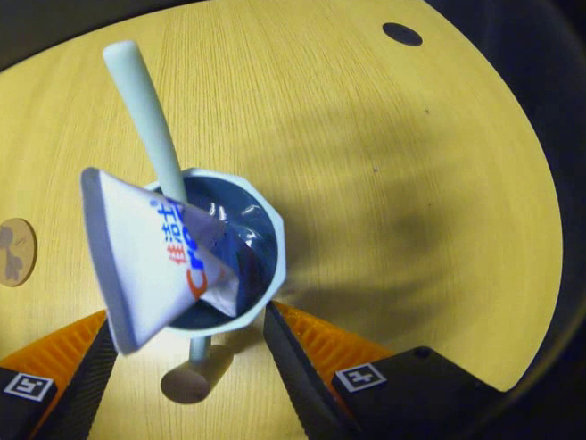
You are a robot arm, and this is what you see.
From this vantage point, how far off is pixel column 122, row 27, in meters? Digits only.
0.280
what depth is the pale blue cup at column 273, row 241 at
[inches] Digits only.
4.6
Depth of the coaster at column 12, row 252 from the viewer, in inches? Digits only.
7.3
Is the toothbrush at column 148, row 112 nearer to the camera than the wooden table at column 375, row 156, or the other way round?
toothbrush
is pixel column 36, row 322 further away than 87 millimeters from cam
yes
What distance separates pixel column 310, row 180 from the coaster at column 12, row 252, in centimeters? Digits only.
30.3
